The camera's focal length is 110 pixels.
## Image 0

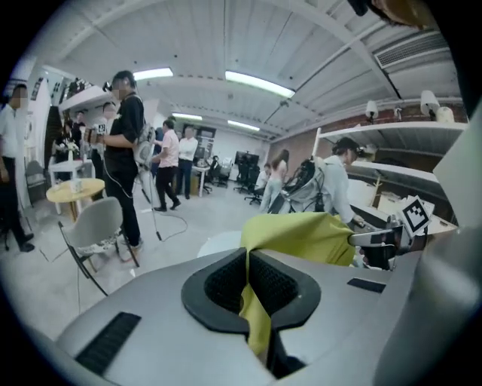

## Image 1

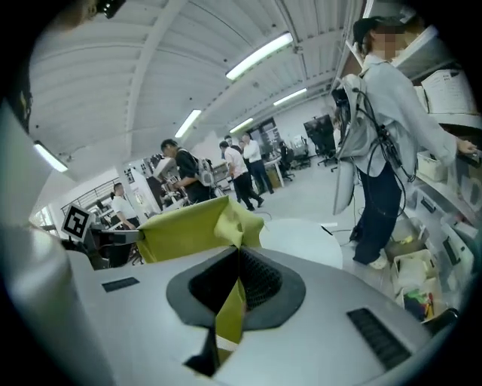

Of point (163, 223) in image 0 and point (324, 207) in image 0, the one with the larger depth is point (163, 223) in image 0.
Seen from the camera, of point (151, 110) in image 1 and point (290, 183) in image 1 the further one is point (290, 183) in image 1.
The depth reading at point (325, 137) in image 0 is 1.5 metres.
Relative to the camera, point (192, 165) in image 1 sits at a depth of 1.2 metres.
